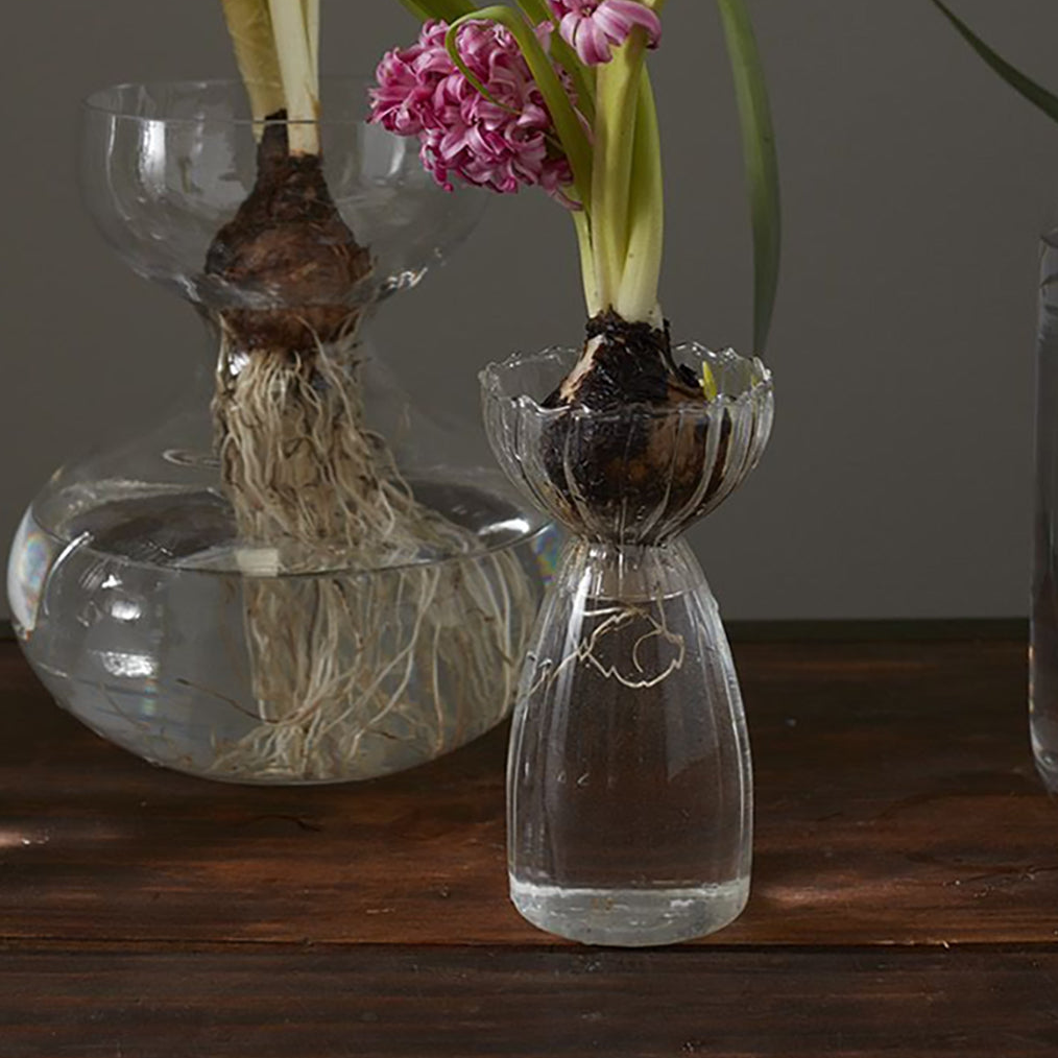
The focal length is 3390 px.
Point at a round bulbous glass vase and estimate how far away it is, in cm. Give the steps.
Pixel: (628, 662)
Endpoints: (628, 945), (678, 352)
Size in pixels = √((678 − 628)² + (945 − 352)²) = 595 px
True size ≈ 15.6 cm
Distance from the camera = focal length × true size / size in pixels = 3390 × 15.6 / 595 = 88.9 cm
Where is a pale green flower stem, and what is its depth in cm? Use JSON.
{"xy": [634, 102], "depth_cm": 86.7}
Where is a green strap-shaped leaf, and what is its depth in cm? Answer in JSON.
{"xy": [750, 136], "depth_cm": 95.6}
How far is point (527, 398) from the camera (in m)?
0.891
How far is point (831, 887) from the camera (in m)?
0.920
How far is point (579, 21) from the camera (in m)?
0.843
